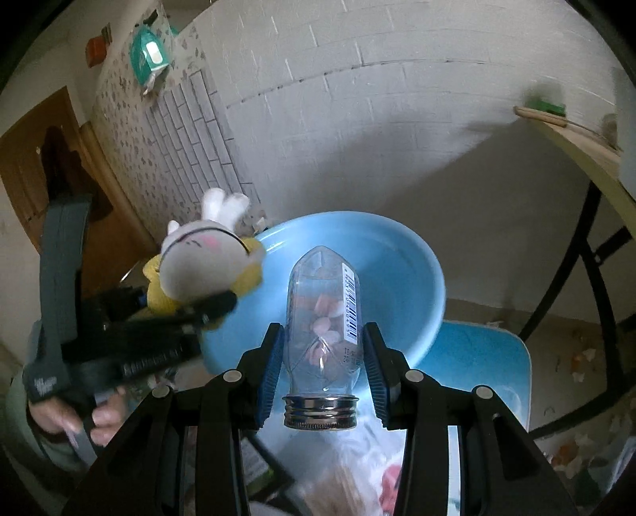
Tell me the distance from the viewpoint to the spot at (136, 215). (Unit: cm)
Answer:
170.7 cm
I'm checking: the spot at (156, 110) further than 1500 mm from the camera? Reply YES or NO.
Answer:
NO
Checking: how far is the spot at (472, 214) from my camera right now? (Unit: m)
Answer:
0.546 m
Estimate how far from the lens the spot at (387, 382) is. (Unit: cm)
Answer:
7.5 cm
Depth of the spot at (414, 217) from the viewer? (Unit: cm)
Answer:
64.8 cm
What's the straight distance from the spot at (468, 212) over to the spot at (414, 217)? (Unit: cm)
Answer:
15.9 cm
